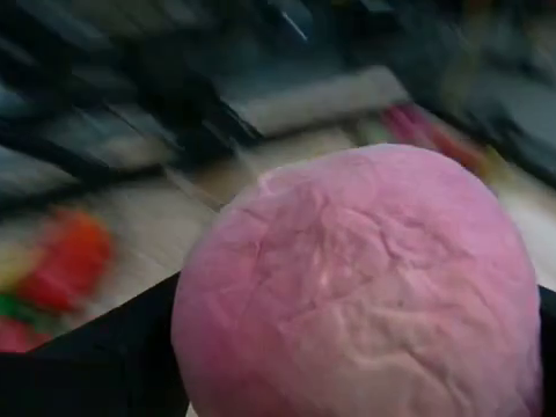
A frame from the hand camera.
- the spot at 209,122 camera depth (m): 0.58
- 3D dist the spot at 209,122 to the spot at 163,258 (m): 0.24
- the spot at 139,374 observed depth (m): 0.07
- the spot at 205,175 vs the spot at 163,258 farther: spot at 205,175
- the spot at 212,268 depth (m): 0.07
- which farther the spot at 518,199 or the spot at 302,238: spot at 518,199
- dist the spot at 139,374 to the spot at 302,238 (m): 0.04
